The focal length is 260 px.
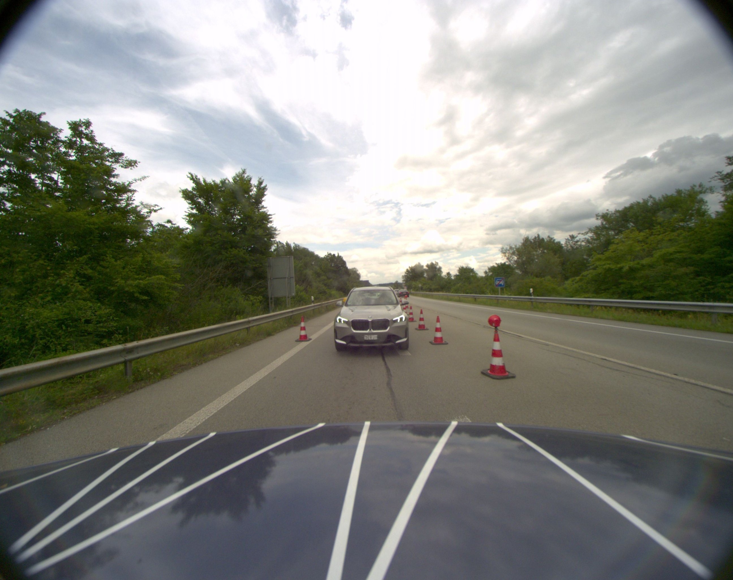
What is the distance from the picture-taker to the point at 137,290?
6.41 metres

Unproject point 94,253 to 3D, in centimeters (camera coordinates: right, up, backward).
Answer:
(-718, 105, -676)

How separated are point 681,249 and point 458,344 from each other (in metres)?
16.0

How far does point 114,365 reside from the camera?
420cm

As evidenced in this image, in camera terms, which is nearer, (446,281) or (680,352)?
(680,352)

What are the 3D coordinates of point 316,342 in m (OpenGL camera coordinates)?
(-1.68, -1.61, -8.41)

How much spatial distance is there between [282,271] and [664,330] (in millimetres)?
16659

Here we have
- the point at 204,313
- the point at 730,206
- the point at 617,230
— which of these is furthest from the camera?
the point at 617,230

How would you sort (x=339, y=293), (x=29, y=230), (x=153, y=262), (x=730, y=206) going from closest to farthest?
(x=29, y=230), (x=153, y=262), (x=730, y=206), (x=339, y=293)

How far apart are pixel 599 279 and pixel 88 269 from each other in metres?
23.1

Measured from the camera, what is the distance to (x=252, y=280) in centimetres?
1630

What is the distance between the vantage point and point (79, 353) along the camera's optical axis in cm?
535

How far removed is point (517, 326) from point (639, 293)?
8.70m

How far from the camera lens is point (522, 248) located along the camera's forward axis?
145 feet

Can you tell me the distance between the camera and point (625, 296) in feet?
46.5

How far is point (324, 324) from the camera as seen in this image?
42.2 feet

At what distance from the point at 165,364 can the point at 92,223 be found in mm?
4356

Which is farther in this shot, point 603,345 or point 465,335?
point 465,335

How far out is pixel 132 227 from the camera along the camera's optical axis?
728 cm

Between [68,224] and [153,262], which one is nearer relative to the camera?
[68,224]

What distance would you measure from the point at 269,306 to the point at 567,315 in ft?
54.8

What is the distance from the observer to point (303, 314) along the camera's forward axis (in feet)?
45.8

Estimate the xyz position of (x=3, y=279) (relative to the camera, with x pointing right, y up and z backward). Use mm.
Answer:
(-7871, 287, -5566)
